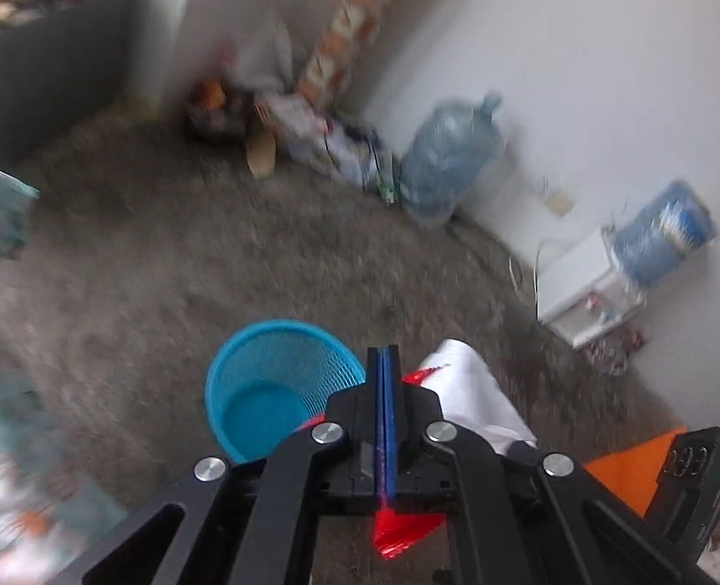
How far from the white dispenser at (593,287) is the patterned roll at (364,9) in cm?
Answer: I'd say 118 cm.
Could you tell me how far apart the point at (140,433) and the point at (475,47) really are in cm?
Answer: approx 139 cm
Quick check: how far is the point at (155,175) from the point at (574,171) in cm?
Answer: ~136 cm
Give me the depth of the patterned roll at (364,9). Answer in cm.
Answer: Estimated at 86 cm.
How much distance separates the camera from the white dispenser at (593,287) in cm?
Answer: It's roughly 112 cm from the lens.
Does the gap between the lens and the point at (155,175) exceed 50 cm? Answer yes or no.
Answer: yes
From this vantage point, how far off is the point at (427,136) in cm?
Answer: Roughly 108 cm.
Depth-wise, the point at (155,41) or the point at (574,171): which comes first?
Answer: Should be the point at (155,41).
